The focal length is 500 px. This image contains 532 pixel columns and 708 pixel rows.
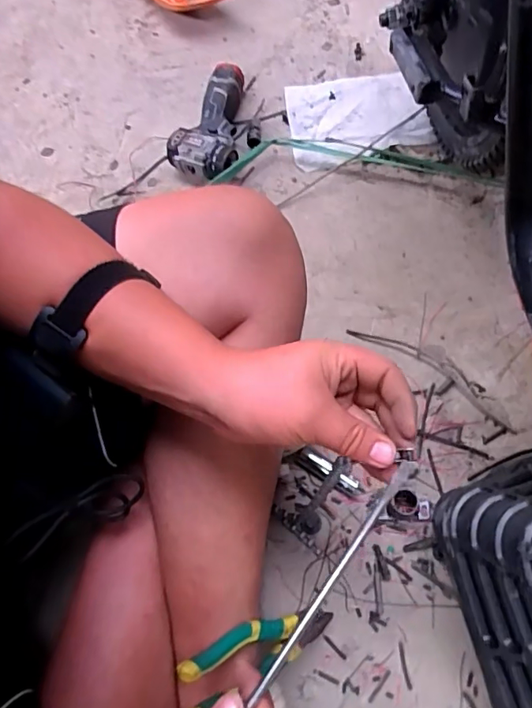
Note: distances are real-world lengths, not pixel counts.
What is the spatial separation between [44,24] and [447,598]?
1128mm

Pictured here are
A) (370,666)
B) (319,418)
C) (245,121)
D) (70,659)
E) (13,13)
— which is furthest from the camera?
(13,13)

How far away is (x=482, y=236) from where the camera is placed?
67.8 cm

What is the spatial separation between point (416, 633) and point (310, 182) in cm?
60.1

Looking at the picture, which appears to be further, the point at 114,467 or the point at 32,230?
the point at 114,467

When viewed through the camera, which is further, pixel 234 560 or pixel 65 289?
pixel 234 560

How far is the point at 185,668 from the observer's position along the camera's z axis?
408 millimetres

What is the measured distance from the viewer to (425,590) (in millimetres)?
550

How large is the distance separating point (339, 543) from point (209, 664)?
208 millimetres

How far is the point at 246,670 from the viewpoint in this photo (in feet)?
1.082

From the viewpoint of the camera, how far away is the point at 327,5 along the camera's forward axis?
2.742ft

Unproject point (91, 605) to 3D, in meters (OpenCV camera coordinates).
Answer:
(-0.152, 0.220, 0.460)

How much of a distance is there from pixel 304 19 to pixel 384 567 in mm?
870

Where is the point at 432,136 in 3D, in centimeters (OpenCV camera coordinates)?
(24.8, -32.5, 71.0)

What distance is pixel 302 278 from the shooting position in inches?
16.94

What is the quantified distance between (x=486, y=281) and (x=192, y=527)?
0.492m

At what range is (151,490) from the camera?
451mm

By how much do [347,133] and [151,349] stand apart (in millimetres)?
575

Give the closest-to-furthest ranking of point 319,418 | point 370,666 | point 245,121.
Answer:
point 319,418 < point 370,666 < point 245,121

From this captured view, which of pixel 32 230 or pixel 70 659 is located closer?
pixel 32 230

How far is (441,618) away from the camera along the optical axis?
1.765 ft

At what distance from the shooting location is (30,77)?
0.873 metres

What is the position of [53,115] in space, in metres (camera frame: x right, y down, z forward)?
(-0.360, -0.409, 0.851)
